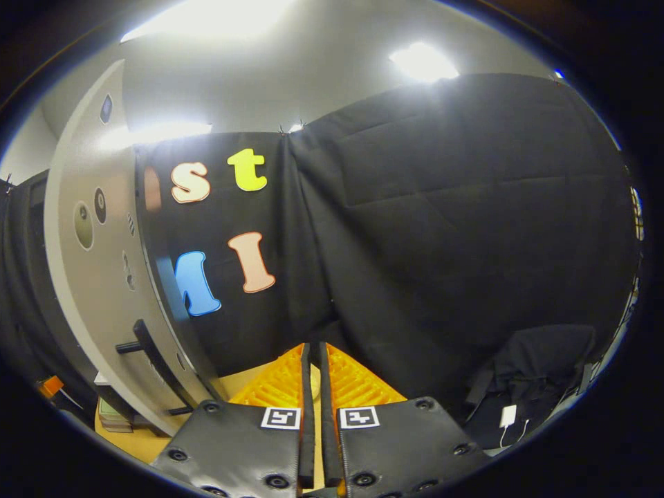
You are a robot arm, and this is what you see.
Q: The point at (298, 183) or the point at (347, 323): which one is farther away from the camera?
a) the point at (347, 323)
b) the point at (298, 183)
A: b)
Q: Depth to the point at (357, 225), please.
a) 159.4 cm
b) 57.3 cm
c) 95.5 cm
A: c)
Q: What's the difference between how far the point at (322, 312) is and how far the point at (373, 208) is from the camera?
a) 8.2 cm
b) 17.4 cm
A: b)
Q: camera to the point at (397, 349) longer than camera to the point at (329, 144)?
a) No
b) Yes
A: a)
